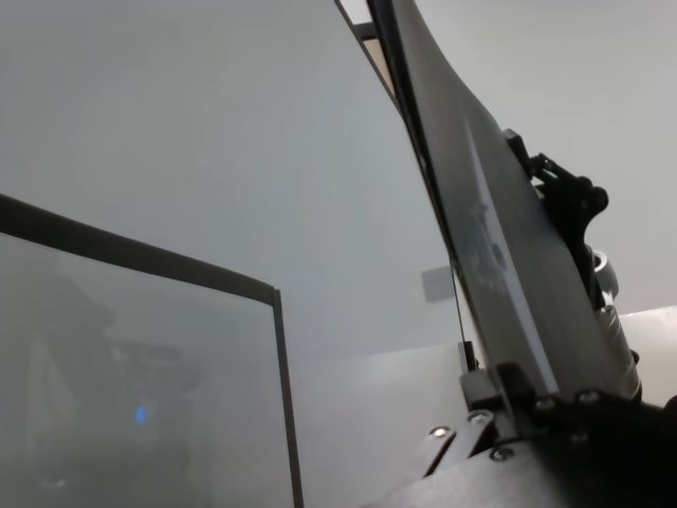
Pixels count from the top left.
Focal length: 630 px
the surface at (x=59, y=348) z distance from camera: 29.6 cm
more distant: the surface at (x=151, y=362) or the surface at (x=65, y=446): the surface at (x=151, y=362)
the surface at (x=53, y=384) camera range: 29.0 cm
the surface at (x=144, y=328) camera distance: 35.0 cm
depth reading for the surface at (x=112, y=411): 32.1 cm
camera-to-surface at (x=98, y=304) distance: 32.3 cm
